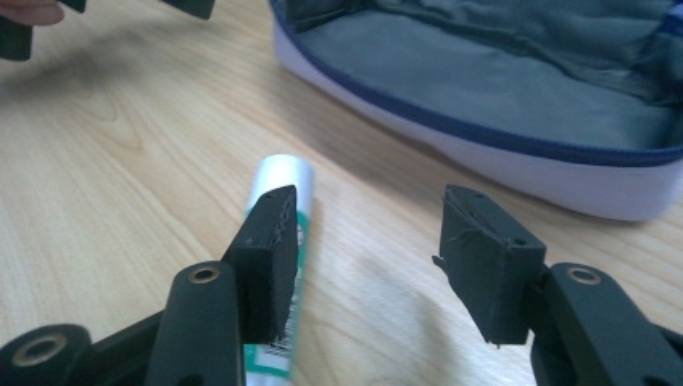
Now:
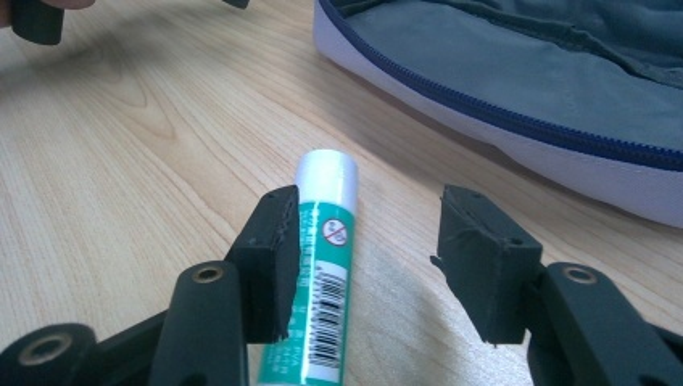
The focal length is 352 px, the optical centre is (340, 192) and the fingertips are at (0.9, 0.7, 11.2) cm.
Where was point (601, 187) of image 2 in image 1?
[530, 182]
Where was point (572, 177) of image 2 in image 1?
[504, 174]
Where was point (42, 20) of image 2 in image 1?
[10, 36]
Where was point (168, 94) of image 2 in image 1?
[137, 107]
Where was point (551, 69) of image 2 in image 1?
[496, 74]
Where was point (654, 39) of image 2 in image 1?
[589, 44]
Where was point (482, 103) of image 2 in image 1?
[429, 111]
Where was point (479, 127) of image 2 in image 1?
[423, 131]
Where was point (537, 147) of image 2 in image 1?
[474, 147]
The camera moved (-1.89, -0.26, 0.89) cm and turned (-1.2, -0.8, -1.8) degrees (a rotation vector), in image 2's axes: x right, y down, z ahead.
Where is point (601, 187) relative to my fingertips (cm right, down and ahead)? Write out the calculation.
Same point in image 1: (530, 182)
Lens distortion: small
Corrected for the turn = (530, 182) rotated by (1.2, 0.8, 1.8) degrees = (537, 181)
Shift in x = 537 - 601 = -64 px
Pixels from centre = 537 - 340 = 197 px
Depth = (focal length * move right - pixels from centre * move ahead) / shift = (352 * (-1.89) - 197 * 0.89) / (-64) = (-665.28 - 175.33) / (-64) = -840.61 / (-64) = 13.1 cm
Right of the camera = (x - centre x) * depth / focal length = (601 - 340) * 13.1 / 352 = 9.7 cm
Down from the camera = (y - centre y) * depth / focal length = (187 - 192) * 13.1 / 352 = -0.2 cm
From the fingertips = (right, down, depth) - fingertips = (9.7, -0.2, 13.1) - (0.9, 0.7, 11.2) = (8.8, -0.9, 1.9) cm
Between the fingers? no
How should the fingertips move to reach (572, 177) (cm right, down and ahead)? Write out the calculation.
Same point in image 1: (504, 174)
Lens distortion: small
Corrected for the turn = (504, 174) rotated by (1.2, 0.8, 1.8) degrees = (511, 172)
Shift in x = 511 - 572 = -61 px
Pixels from centre = 511 - 340 = 171 px
Depth = (focal length * move right - pixels from centre * move ahead) / shift = (352 * (-1.89) - 171 * 0.89) / (-61) = (-665.28 - 152.19) / (-61) = -817.47 / (-61) = 13.4 cm
Right of the camera = (x - centre x) * depth / focal length = (572 - 340) * 13.4 / 352 = 8.8 cm
Down from the camera = (y - centre y) * depth / focal length = (177 - 192) * 13.4 / 352 = -0.6 cm
From the fingertips = (right, down, depth) - fingertips = (8.8, -0.6, 13.4) - (0.9, 0.7, 11.2) = (7.9, -1.3, 2.2) cm
Between the fingers? no
